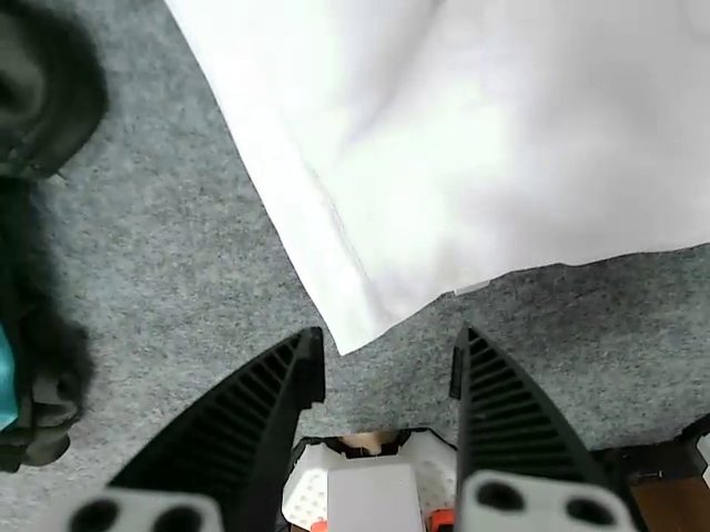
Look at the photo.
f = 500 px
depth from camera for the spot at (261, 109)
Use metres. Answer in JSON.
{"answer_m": 0.15}
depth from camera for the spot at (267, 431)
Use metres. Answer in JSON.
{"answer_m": 0.09}
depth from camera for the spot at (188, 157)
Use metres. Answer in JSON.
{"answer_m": 0.16}
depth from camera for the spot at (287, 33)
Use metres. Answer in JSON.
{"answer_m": 0.14}
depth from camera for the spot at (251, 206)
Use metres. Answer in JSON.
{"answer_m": 0.18}
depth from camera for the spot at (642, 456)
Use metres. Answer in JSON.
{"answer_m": 0.28}
